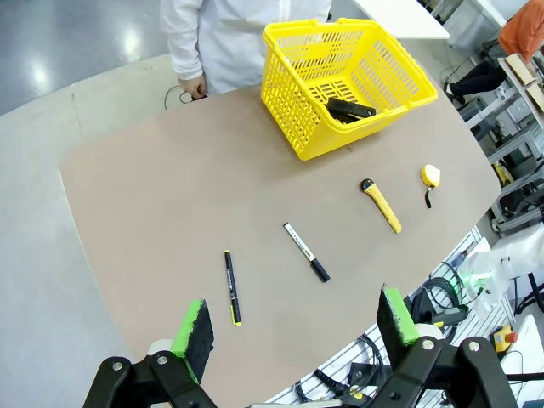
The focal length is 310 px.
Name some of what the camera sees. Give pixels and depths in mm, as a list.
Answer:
- pen (232,286): 520 mm

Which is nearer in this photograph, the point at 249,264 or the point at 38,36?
the point at 249,264

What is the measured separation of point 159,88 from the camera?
1624 mm

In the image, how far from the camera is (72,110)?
1.424 m

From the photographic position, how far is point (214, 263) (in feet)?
1.746

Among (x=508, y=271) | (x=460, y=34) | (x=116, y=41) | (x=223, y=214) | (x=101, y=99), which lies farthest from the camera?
(x=460, y=34)

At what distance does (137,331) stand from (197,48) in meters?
0.761

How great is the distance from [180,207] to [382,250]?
0.432 meters

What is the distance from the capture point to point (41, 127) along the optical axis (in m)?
1.334

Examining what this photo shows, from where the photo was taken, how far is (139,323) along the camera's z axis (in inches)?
18.13

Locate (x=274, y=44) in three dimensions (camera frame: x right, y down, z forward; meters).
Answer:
(0.008, -0.289, 0.497)

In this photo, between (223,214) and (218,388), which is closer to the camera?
(218,388)

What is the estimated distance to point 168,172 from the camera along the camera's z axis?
0.562 meters

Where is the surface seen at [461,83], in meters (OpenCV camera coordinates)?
(1.720, -1.113, 2.245)

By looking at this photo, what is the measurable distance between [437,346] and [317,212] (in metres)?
0.540

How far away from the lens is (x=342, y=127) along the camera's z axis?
1.543 feet

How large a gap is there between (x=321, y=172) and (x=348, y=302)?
0.278 metres

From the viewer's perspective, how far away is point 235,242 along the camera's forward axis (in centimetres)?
55.5
